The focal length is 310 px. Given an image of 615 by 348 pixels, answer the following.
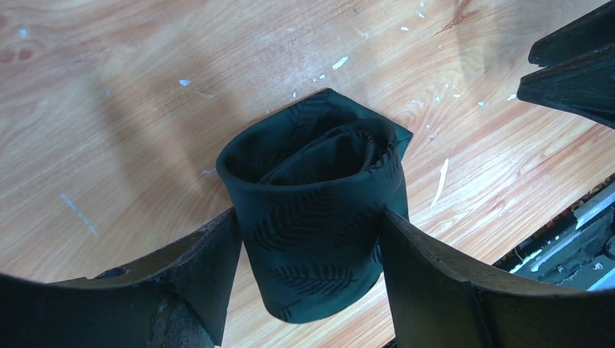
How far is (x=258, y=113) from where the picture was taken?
0.143 meters

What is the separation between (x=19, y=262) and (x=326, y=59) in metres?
0.157

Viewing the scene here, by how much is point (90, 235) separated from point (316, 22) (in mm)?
136

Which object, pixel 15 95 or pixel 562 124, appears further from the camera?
pixel 562 124

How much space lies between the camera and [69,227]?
0.131m

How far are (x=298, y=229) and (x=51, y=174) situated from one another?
99 millimetres

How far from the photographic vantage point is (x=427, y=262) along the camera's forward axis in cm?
8.6

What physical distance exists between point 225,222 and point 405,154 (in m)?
0.113

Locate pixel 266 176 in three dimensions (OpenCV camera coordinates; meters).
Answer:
(-0.021, 0.000, 0.138)

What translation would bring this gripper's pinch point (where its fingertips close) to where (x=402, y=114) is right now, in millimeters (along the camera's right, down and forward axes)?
(50, -52, 23)

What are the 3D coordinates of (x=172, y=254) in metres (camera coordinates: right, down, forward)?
(-0.040, 0.022, 0.089)

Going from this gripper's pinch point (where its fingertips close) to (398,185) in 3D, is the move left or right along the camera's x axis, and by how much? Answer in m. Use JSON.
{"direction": "right", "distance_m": 0.038}

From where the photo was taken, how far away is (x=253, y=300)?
18.2cm

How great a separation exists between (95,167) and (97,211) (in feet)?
0.066

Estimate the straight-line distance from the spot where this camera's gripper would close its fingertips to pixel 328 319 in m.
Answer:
0.101

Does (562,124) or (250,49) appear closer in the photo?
(250,49)

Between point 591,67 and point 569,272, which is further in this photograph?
point 569,272

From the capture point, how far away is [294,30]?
5.35 inches

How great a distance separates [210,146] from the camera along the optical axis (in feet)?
0.461

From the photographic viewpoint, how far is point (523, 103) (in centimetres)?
20.6

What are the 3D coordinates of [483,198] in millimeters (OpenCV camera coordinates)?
(124, 16, 226)

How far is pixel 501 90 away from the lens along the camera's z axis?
0.638 feet

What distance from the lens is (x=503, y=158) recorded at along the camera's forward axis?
8.60 inches

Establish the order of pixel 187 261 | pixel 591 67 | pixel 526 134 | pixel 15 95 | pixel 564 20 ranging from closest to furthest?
pixel 187 261 → pixel 15 95 → pixel 591 67 → pixel 564 20 → pixel 526 134

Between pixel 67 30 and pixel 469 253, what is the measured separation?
0.273 m

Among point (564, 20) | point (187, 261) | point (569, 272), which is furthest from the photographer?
point (569, 272)

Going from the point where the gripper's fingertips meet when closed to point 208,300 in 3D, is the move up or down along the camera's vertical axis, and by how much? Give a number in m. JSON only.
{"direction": "down", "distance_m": 0.021}
